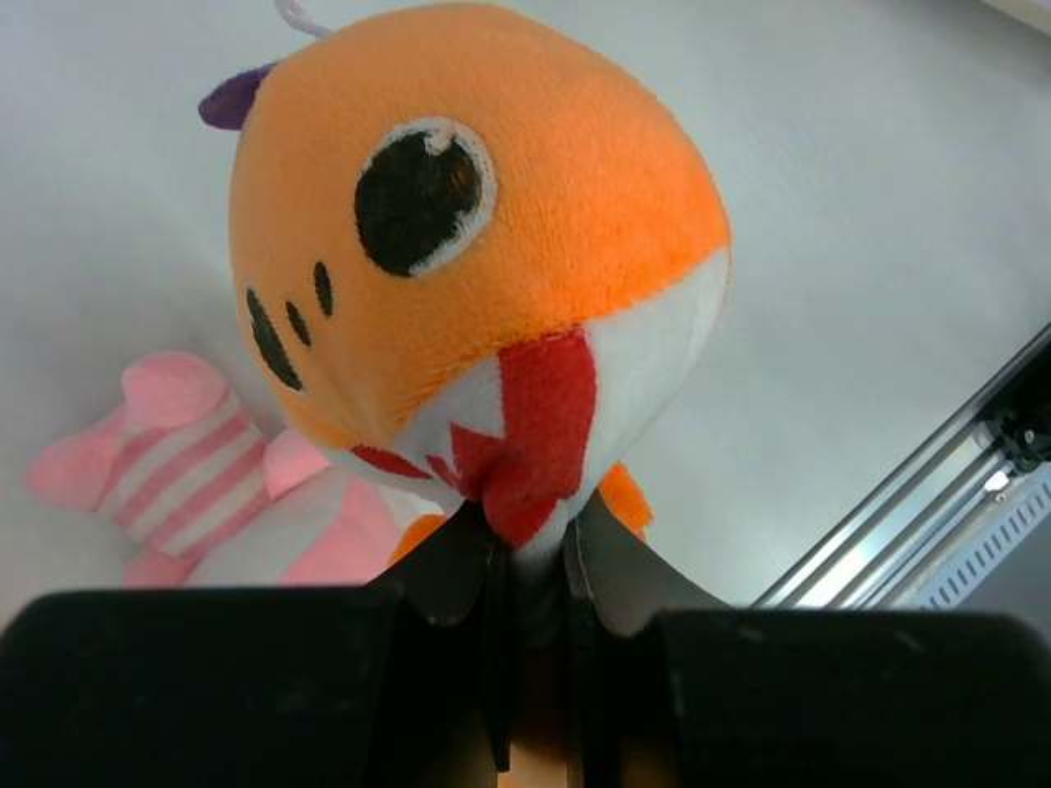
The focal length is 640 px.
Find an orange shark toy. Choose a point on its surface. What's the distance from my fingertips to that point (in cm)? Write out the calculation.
Where the fingertips would meet: pixel (538, 477), depth: about 14.9 cm
Orange shark toy: pixel (480, 230), depth: about 8.5 cm
Forward = object depth - fingertip depth = 8.5 - 14.9 = -6.4 cm
Right of the fingertips: about -0.8 cm
Down from the fingertips: about -4.1 cm
Distance = sqrt(forward^2 + right^2 + down^2) = sqrt((-6.4)^2 + (-0.8)^2 + (-4.1)^2) = 7.6 cm
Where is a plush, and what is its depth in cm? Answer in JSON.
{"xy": [224, 504], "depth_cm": 31.2}
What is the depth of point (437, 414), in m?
0.091
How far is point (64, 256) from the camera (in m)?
0.339
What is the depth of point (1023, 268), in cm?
51.0
